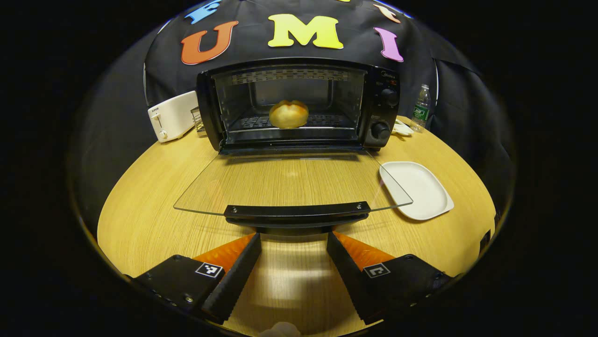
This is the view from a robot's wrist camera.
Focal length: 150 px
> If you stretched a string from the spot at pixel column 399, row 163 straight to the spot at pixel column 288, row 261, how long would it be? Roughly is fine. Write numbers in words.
Twenty-seven centimetres.
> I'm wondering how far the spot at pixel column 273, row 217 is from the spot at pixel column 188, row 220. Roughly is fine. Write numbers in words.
Fifteen centimetres.
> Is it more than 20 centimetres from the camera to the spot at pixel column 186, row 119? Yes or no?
Yes.
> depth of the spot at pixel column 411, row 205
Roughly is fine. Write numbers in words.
Seventeen centimetres.
